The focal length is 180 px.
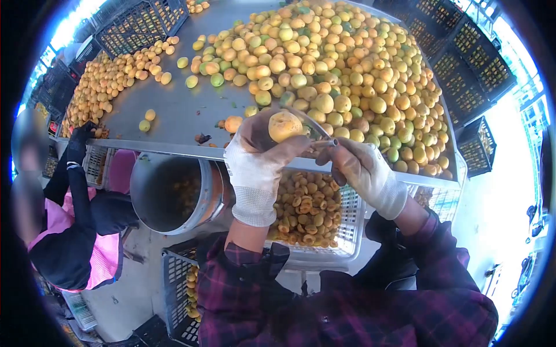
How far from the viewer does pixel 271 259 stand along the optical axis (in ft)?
0.816

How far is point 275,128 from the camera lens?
8.60 inches

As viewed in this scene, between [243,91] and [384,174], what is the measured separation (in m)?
0.447

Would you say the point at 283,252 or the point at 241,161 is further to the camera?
the point at 283,252

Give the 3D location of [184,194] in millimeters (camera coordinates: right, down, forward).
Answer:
(-467, 111, 737)

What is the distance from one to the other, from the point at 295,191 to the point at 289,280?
0.434 m

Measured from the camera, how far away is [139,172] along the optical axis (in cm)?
51.6

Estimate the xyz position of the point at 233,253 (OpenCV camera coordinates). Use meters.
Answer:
(-0.069, 0.113, 0.216)

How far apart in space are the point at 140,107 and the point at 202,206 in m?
0.482

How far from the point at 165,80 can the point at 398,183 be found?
2.353ft

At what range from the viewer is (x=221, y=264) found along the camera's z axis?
0.742 feet

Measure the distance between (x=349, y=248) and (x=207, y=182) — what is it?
1.705 feet

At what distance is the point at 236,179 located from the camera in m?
0.213

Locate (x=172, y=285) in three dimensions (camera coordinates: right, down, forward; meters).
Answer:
(-0.452, 0.466, 0.497)

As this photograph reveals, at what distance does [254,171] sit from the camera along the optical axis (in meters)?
0.207

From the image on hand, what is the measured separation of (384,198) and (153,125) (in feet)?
2.107

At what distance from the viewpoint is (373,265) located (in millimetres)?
367

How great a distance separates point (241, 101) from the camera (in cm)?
47.4

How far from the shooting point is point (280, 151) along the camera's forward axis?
0.687 feet
